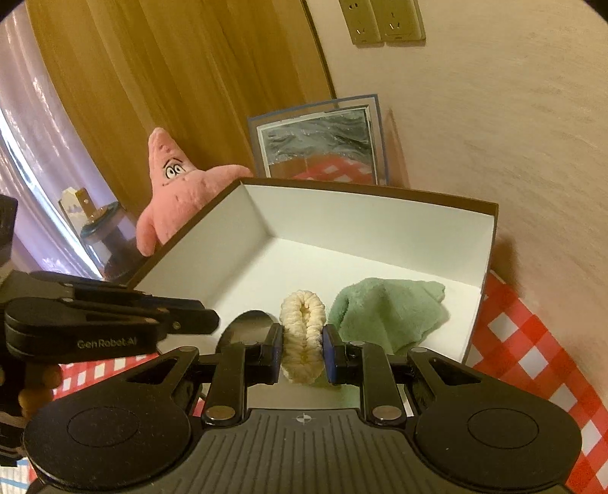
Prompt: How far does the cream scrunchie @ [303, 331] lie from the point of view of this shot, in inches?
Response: 5.2 in.

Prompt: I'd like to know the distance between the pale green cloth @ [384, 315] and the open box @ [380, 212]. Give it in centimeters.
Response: 11.4 cm.

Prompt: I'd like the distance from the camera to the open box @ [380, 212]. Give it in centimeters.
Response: 28.9 cm.

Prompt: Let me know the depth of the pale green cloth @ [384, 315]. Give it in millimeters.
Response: 232 mm.

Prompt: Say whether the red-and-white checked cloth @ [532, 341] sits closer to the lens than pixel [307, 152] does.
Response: Yes.

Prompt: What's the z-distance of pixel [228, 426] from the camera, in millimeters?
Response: 52 mm.

